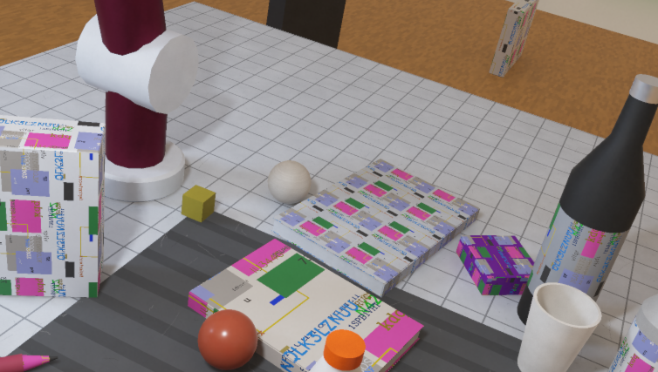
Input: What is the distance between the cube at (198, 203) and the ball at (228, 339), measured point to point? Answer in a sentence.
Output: Measured in 3D, the distance from the cube at (198, 203) to the ball at (228, 339) is 0.254 m.
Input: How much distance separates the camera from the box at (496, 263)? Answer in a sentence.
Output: The image puts the box at (496, 263) at a depth of 0.865 m.
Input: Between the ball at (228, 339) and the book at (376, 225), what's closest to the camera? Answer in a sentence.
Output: In this photo, of the ball at (228, 339) and the book at (376, 225), the one closer to the camera is the ball.
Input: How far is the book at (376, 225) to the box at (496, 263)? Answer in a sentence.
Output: The Euclidean distance from the book at (376, 225) to the box at (496, 263) measures 0.152 m.
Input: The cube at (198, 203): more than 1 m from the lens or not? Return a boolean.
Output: False
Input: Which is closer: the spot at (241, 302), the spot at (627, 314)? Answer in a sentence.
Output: The nearer to the camera, of the spot at (241, 302) and the spot at (627, 314), is the spot at (241, 302).
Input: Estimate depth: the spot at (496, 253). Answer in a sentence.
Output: By my estimate, the spot at (496, 253) is 0.885 m from the camera.
